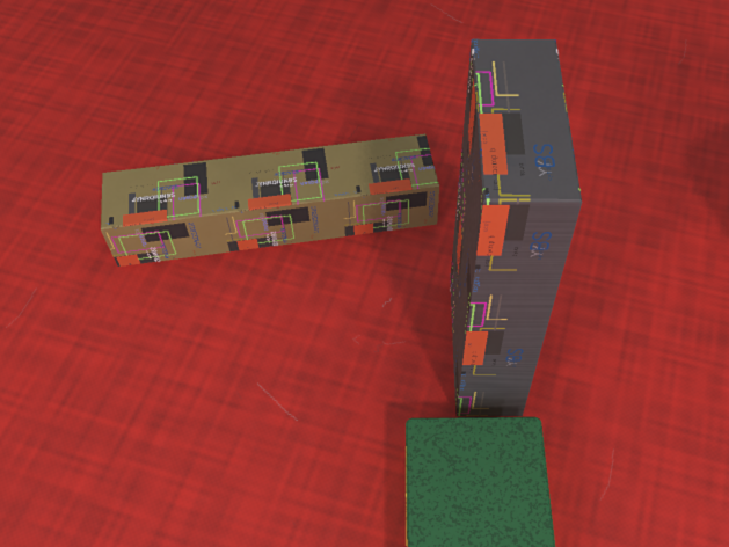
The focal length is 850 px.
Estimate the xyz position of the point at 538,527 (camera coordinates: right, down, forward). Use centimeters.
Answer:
(8.1, 11.9, 39.3)

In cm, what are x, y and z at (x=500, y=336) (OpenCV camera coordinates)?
(6.3, 2.9, 39.2)

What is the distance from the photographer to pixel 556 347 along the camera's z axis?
1.595 ft

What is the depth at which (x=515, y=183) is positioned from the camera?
315 millimetres

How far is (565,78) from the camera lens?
614 mm

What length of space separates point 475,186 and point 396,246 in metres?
0.19

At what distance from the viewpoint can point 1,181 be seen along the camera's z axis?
572 millimetres

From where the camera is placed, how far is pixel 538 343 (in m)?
0.40

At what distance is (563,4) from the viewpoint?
2.171 feet

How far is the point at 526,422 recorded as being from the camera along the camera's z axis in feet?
1.39

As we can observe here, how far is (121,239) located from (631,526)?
32.7 centimetres

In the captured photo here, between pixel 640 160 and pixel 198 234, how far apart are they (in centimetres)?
29.6

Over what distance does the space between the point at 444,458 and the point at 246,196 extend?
0.650ft

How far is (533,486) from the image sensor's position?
404mm

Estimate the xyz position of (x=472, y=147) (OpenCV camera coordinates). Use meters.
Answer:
(0.046, -0.054, 0.359)

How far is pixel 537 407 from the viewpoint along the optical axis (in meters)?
0.47
